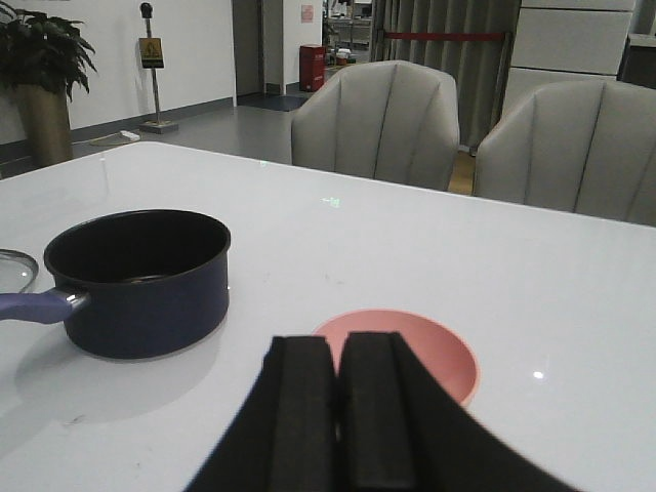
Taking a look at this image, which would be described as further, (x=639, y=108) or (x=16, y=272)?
(x=639, y=108)

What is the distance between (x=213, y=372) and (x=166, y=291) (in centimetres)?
8.5

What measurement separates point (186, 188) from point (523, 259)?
0.575m

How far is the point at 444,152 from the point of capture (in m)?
1.271

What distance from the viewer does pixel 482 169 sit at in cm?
121.1

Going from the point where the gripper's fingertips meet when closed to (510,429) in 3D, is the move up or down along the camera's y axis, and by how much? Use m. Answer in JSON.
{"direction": "down", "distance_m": 0.124}

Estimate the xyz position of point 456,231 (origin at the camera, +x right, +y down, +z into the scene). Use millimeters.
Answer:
(200, -5, 767)

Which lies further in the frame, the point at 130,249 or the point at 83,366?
the point at 130,249

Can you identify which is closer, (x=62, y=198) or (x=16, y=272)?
(x=16, y=272)

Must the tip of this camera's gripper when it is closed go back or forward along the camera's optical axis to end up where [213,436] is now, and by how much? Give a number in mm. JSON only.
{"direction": "forward", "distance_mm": 273}

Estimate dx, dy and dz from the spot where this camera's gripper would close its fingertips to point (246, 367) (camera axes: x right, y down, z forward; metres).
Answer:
(-0.075, 0.090, 0.347)

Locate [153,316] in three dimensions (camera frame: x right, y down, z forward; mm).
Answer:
(-152, 73, 449)

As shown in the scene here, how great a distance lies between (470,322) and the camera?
1.780ft

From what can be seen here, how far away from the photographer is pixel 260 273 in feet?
2.050

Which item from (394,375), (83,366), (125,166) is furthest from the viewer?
(125,166)

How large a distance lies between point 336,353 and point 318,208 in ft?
1.430

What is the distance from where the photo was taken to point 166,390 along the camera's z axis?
0.433 metres

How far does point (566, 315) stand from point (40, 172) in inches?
36.03

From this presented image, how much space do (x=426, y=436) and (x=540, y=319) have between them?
1.732 ft

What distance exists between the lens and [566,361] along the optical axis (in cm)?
48.8

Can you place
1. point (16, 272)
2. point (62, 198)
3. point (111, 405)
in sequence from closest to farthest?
point (111, 405), point (16, 272), point (62, 198)

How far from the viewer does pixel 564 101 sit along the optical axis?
4.001 feet

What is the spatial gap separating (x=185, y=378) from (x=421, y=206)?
532 mm

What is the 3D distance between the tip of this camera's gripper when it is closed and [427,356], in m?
0.339

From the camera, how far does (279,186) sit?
0.935 m

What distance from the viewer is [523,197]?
4.110 ft

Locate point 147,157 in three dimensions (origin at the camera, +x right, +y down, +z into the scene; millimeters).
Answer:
(-377, -163, 1073)
